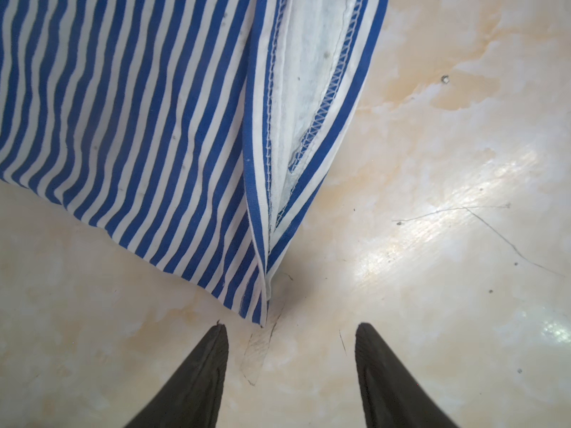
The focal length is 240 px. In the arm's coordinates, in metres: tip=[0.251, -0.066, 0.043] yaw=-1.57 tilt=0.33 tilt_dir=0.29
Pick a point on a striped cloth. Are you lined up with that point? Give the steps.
Striped cloth: pixel (167, 115)
Going straight down, the gripper lands at: (291, 295)
Offset right in the image ≈ -0.064 m
Offset up in the image ≈ 0.090 m
Image right, in the arm's axes = (cos(yaw), sin(yaw)) = (cos(-1.57), sin(-1.57)) = (0.001, -1.000)
Image up, in the arm's axes = (-sin(yaw), cos(yaw)) = (1.000, 0.001)
Move = offset right * image right + offset up * image up = -0.064 * (0.001, -1.000) + 0.090 * (1.000, 0.001) = (0.090, 0.064) m
Target = tip + move = (0.251, -0.066) + (0.090, 0.064) = (0.341, -0.002) m
Distance to move = sqrt(0.090^2 + 0.064^2) = 0.110 m
Lined up (within 0.02 m)? 0.110 >= 0.02, so no
